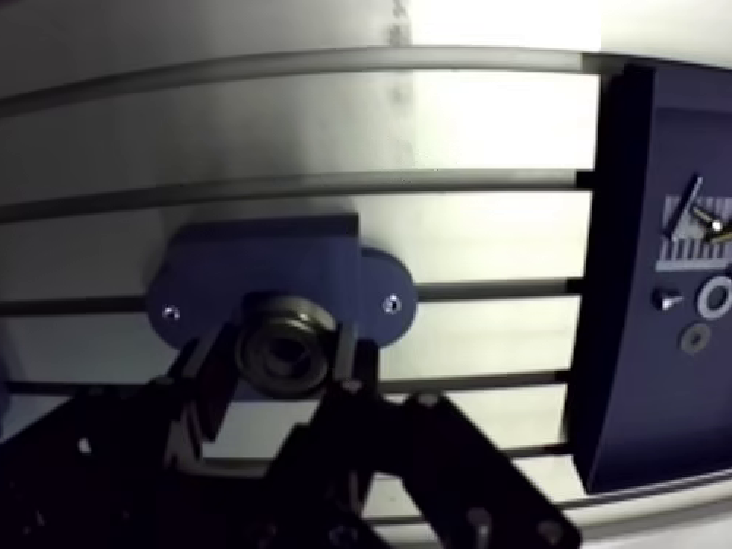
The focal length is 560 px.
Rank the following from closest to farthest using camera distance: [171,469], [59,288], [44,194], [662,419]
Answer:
[171,469] → [44,194] → [59,288] → [662,419]

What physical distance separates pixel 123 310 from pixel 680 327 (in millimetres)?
270

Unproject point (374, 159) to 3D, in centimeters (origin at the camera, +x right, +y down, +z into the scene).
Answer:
(0.3, -4.5, 21.7)

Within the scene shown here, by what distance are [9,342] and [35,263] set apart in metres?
0.056

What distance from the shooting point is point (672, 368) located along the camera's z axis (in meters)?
0.254

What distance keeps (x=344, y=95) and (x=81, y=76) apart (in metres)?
0.111

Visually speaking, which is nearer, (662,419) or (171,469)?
(171,469)

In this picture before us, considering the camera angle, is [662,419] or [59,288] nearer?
[59,288]

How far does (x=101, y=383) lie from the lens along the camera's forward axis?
255mm

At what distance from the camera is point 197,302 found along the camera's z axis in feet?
0.710

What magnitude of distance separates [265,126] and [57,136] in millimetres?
94

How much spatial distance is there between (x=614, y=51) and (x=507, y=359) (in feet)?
0.484

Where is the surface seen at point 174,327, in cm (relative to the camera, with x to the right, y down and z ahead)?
(-8.5, 2.3, 23.8)

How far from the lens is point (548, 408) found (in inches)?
10.61

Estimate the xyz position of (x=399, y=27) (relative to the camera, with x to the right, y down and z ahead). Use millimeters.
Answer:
(12, -93, 195)

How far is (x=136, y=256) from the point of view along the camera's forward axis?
23.4 centimetres

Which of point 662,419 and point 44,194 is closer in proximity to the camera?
point 44,194

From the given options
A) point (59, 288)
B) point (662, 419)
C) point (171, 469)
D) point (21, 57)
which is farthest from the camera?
point (662, 419)

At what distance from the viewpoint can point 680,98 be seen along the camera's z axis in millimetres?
175

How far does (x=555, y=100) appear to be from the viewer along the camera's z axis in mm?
206

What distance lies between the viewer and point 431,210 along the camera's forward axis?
0.742ft

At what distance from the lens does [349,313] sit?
21.8 centimetres

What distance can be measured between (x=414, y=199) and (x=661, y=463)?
202 millimetres
